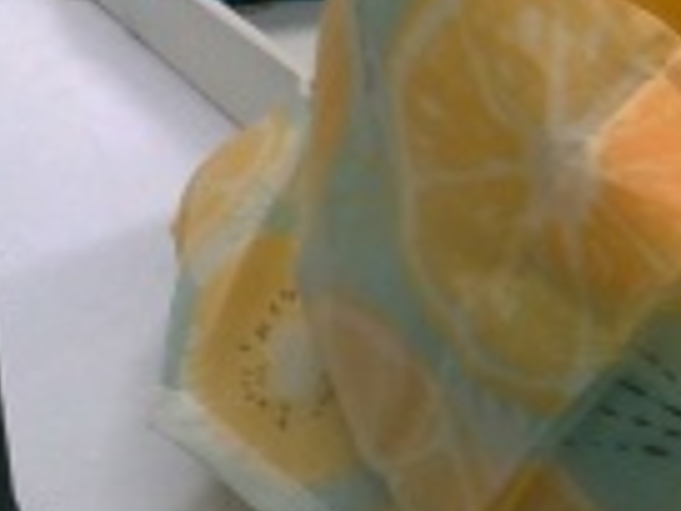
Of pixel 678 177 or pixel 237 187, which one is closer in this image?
pixel 678 177

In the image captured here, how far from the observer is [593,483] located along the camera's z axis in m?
0.12

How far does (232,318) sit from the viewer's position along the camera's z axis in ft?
0.63

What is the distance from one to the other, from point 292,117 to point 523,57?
0.342 feet

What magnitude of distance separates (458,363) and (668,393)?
0.02 meters

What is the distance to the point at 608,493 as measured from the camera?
0.12 m

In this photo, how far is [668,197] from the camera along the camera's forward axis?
10.8cm

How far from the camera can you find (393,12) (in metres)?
0.13

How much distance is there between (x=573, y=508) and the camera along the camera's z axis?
0.406 feet

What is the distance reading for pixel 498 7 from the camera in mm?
118

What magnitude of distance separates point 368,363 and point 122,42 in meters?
0.26

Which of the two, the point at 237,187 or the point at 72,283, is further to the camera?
the point at 72,283

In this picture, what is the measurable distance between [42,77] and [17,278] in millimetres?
100

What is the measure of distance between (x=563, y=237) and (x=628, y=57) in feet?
0.07

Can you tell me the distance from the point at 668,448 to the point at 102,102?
25.8cm

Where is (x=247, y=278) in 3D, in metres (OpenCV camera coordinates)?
(-0.016, 0.004, 0.194)

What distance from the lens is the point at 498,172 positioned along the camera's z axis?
11.8 centimetres

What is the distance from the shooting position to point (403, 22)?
12.6 cm

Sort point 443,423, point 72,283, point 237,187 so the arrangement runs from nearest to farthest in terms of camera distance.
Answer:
point 443,423
point 237,187
point 72,283

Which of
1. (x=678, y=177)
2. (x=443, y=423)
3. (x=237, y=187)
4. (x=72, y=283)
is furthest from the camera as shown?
(x=72, y=283)

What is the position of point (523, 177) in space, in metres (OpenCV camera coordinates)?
(0.020, -0.008, 0.116)

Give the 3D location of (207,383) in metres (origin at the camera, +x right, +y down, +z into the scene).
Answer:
(-0.022, 0.022, 0.188)
